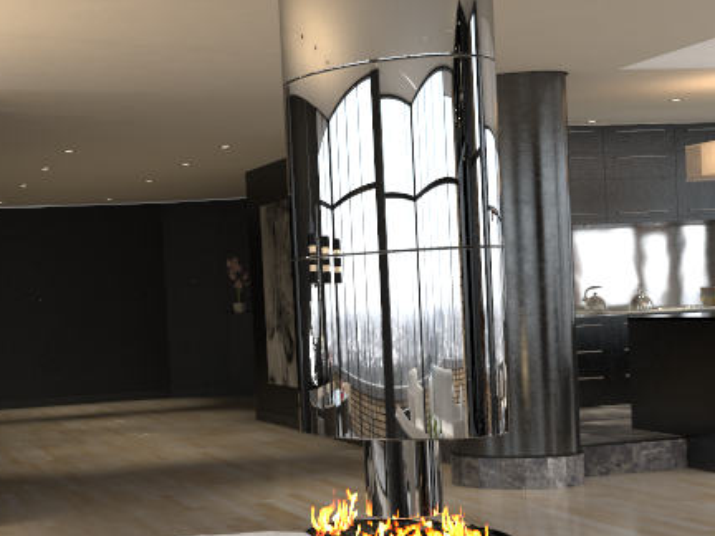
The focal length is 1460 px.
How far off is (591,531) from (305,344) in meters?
3.57

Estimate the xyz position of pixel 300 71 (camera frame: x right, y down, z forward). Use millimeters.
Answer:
(-191, -644, 4864)

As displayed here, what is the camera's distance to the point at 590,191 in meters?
13.3

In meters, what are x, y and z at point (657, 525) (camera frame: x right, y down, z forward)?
(1.64, 1.42, 8.10)

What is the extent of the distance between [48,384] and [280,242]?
20.5 ft

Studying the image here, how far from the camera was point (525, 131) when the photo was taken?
383 inches

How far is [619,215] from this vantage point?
526 inches

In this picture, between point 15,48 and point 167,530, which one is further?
point 167,530

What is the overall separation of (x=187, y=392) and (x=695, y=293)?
325 inches

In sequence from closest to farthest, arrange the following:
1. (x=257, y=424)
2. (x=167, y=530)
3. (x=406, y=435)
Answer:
1. (x=406, y=435)
2. (x=167, y=530)
3. (x=257, y=424)

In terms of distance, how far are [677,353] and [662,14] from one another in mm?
3324

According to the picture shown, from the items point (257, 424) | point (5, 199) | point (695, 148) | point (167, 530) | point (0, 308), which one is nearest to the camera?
point (167, 530)

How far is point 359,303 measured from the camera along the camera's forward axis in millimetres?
4659

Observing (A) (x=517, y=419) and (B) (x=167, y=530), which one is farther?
(A) (x=517, y=419)

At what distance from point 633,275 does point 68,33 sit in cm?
803

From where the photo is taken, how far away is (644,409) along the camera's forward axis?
11.0 m

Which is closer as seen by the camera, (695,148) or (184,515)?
(184,515)

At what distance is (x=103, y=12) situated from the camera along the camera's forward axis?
6.88 m

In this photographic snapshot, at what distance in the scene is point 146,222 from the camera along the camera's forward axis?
2025 centimetres

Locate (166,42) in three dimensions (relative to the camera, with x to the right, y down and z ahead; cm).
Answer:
(-102, -120, 778)

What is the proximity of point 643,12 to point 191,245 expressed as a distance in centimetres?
1310

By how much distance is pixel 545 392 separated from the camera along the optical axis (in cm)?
971

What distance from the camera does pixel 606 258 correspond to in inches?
555
